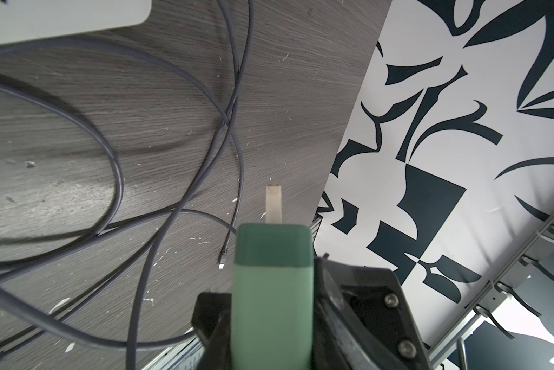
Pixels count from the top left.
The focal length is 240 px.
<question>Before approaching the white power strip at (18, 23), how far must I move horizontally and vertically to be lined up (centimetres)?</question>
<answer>10.8 cm to the left, 10.4 cm up</answer>
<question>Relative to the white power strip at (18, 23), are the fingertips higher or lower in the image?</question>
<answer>lower</answer>
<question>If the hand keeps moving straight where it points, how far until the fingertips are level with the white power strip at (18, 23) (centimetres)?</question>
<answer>6.0 cm</answer>
